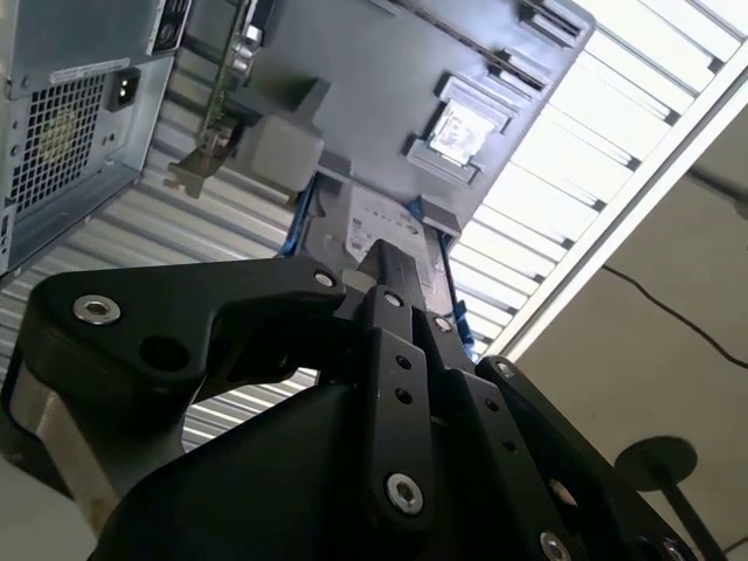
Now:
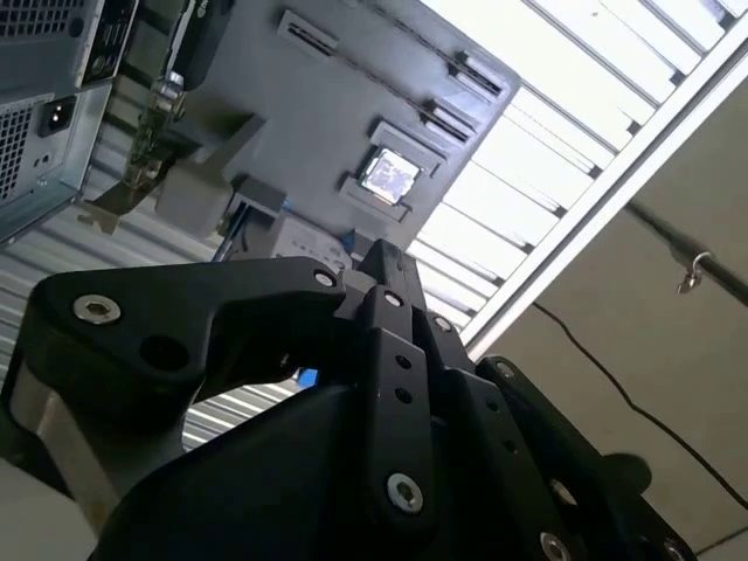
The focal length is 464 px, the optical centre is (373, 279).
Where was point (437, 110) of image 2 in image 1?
[512, 58]
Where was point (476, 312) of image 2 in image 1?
[544, 278]
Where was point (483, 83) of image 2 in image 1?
[561, 24]
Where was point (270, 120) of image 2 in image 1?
[333, 84]
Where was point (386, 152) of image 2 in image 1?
[455, 109]
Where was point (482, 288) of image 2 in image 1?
[550, 251]
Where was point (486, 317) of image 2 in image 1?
[555, 282]
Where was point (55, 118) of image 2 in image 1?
[122, 93]
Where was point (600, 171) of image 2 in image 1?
[677, 116]
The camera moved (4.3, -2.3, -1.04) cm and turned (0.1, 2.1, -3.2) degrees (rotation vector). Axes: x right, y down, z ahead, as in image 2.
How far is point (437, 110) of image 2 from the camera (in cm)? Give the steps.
In image 1: (512, 58)
Lens distortion: small
Without the rotation = (512, 58) rotated by (-0.1, -2.1, 3.2) degrees = (505, 69)
Shift in x = 505 - 437 = 68 px
Pixels from centre = 505 - 373 = 132 px
Depth = (focal length * move right - pixels from centre * move ahead) / shift = (464 * 4.3 - 132 * (-1.04)) / 68 = (1995.2 - (-137.28)) / 68 = 2132.48 / 68 = 31.4 cm
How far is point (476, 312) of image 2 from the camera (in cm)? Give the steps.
In image 1: (544, 278)
Lens distortion: small
Without the rotation = (544, 278) rotated by (-0.1, -2.1, 3.2) degrees = (525, 288)
Shift in x = 525 - 476 = 49 px
Pixels from centre = 525 - 373 = 152 px
Depth = (focal length * move right - pixels from centre * move ahead) / shift = (464 * 4.3 - 152 * (-1.04)) / 49 = (1995.2 - (-158.08)) / 49 = 2153.28 / 49 = 43.9 cm
